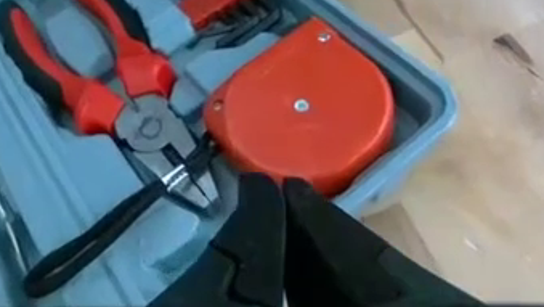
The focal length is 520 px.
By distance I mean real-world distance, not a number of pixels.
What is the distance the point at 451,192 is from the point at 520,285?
0.035 m

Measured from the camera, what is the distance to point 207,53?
8.07 inches

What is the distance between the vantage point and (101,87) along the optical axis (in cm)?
20.2

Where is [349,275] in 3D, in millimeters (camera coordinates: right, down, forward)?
(10, 15, 68)

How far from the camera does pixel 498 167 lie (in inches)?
7.23

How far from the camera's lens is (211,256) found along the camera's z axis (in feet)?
0.234

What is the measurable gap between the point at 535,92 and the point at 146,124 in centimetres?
14.4

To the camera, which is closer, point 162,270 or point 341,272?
point 341,272

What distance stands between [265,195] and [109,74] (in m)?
0.143

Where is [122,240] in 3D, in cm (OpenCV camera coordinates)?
(-5.0, 2.8, 17.1)

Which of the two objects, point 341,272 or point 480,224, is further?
point 480,224

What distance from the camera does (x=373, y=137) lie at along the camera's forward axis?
16.8cm

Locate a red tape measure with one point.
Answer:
(300,122)

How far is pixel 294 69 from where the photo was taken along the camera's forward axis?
18.4 cm

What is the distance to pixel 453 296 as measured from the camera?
0.065 meters

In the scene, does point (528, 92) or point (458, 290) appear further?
point (528, 92)

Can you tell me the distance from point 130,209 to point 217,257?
108mm

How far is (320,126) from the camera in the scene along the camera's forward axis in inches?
6.77
